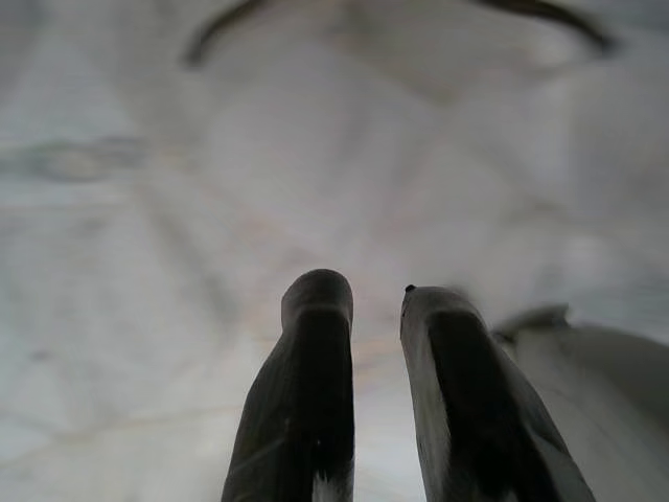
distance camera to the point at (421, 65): 77 cm.
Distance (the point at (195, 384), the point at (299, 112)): 51 cm.
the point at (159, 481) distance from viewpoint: 76 cm.
